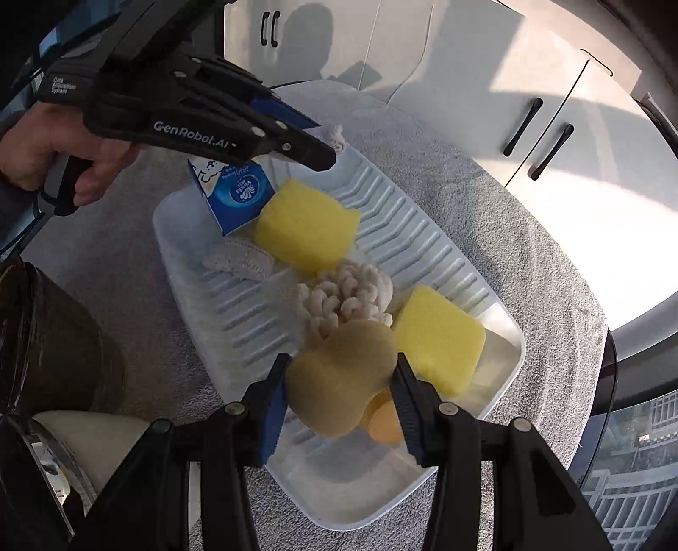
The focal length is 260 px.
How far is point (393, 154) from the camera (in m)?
0.289
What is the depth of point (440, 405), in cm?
7.6
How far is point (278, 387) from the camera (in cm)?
9.2
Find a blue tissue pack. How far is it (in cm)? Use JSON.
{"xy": [237, 191], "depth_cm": 17.6}
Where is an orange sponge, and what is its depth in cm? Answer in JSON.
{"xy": [382, 418], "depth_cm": 12.7}
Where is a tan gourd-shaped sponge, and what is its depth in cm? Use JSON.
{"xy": [339, 382], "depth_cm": 9.7}
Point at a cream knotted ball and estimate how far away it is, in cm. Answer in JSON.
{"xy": [343, 297], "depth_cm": 15.0}
